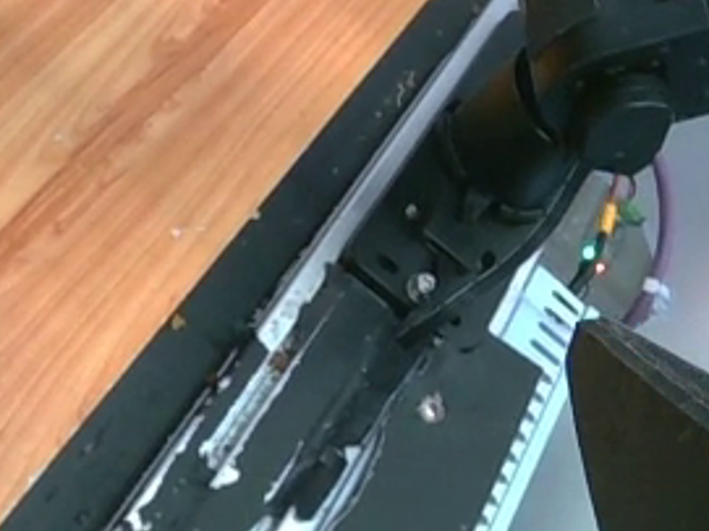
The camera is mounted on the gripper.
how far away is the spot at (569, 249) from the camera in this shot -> In this image, the depth of the spot at (569, 249) is roughly 506 mm.
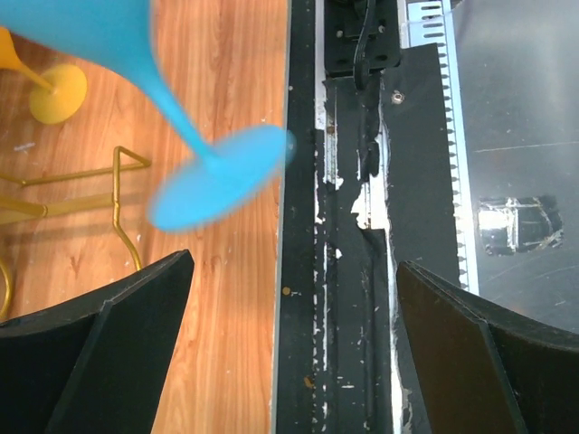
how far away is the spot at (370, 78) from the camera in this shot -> In this image, the depth of the spot at (370, 78) is roughly 325 mm.
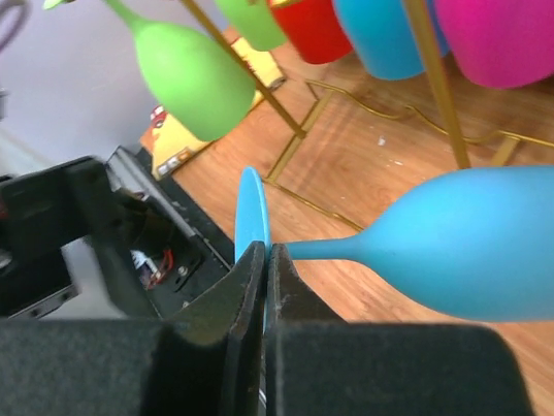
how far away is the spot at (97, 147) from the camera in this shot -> In this image, the depth of the spot at (97, 147) is roughly 836 mm.
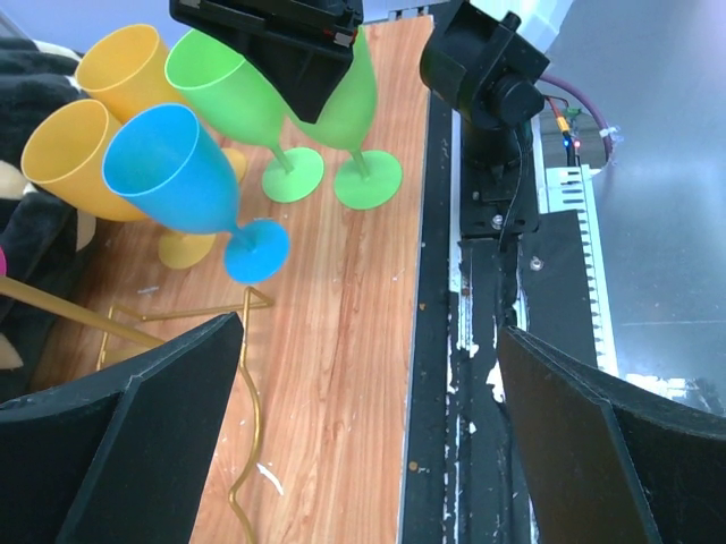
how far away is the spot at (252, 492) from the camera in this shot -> In this image, the depth of the spot at (252, 492) is roughly 364 mm.
